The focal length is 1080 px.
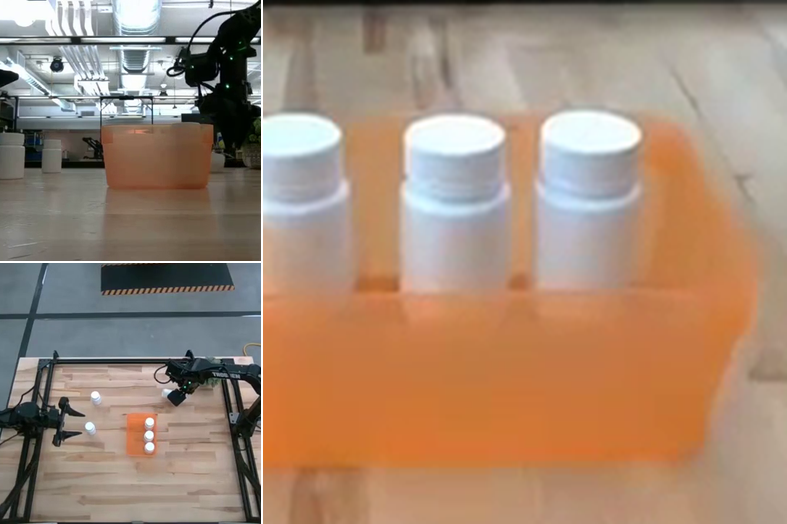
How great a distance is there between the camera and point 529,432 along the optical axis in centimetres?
35.0

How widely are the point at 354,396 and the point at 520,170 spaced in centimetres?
13.0

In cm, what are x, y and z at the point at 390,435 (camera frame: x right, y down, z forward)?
(-4.3, 5.4, 34.6)

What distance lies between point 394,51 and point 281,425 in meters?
0.374

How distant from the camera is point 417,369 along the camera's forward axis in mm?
330

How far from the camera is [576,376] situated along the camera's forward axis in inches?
13.26

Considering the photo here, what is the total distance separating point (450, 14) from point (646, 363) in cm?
43.7

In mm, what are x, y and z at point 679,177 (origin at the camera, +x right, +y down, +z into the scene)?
(57, -33, 410)

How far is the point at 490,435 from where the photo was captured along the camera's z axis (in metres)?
0.349

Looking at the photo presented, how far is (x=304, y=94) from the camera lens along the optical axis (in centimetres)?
60.9

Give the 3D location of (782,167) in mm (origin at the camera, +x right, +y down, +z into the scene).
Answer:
(129, -49, 552)

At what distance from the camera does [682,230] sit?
15.65 inches

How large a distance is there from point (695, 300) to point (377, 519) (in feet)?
0.392

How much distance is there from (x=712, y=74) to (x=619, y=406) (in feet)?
1.151

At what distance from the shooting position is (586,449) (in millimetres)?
357

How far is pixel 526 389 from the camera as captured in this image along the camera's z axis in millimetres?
338

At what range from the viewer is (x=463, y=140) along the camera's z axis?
36.9 cm
